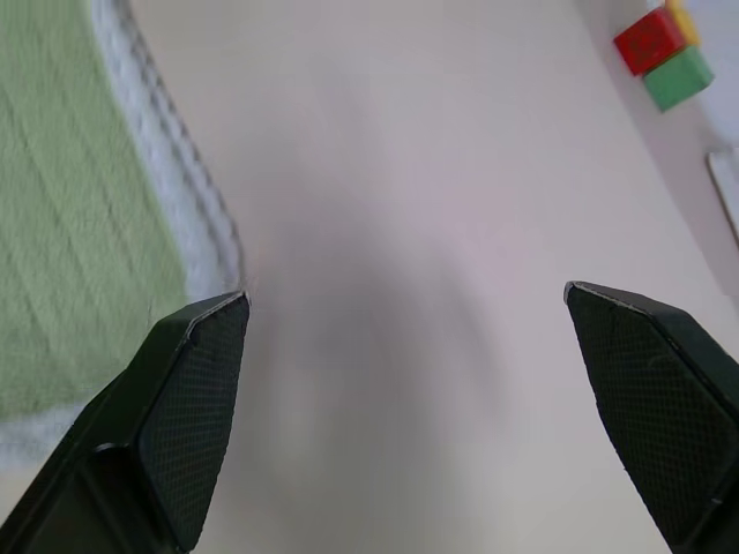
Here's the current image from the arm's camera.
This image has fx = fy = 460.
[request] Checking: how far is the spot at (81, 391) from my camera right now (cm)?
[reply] 11.0
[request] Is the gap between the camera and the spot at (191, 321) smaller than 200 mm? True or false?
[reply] true
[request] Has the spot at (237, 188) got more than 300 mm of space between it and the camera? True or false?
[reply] false
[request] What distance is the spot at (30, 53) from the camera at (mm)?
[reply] 127
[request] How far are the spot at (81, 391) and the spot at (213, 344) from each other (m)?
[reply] 0.055
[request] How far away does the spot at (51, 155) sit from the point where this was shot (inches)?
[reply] 4.8
